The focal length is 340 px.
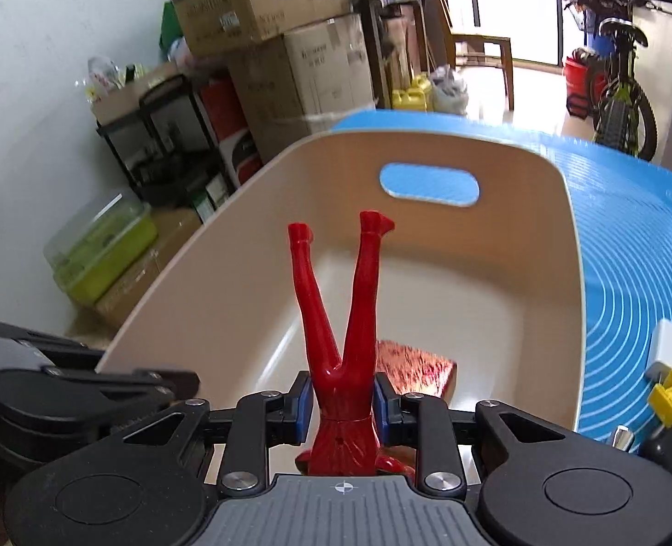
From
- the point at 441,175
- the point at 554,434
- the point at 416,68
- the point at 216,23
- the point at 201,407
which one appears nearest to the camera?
the point at 554,434

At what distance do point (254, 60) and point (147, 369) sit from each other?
0.91m

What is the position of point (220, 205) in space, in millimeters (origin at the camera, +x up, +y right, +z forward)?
(228, -377, 1079)

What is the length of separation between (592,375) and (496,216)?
14.1cm

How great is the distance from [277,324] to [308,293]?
5.83 inches

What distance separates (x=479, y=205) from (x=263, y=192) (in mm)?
160

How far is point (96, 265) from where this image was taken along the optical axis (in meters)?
0.72

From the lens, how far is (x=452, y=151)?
0.23 metres

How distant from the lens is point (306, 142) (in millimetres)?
257

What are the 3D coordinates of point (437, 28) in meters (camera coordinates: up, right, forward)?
(1.337, 0.528, 1.461)

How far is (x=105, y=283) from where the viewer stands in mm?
754

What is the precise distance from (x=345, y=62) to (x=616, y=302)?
99.7 cm

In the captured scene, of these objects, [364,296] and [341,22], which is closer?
[364,296]

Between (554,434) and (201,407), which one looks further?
(201,407)

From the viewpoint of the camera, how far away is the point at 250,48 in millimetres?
772

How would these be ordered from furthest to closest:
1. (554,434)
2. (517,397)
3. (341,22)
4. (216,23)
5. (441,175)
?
(341,22), (216,23), (441,175), (517,397), (554,434)

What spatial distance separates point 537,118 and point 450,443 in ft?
6.44

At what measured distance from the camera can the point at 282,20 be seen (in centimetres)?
68.2

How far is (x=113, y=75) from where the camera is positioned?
2.388ft

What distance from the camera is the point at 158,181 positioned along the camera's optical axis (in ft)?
3.21

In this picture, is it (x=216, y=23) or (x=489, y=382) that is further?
(x=216, y=23)

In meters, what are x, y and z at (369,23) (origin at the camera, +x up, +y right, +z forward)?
(0.862, 0.106, 0.951)

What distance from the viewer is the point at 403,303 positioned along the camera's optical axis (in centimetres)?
27.4
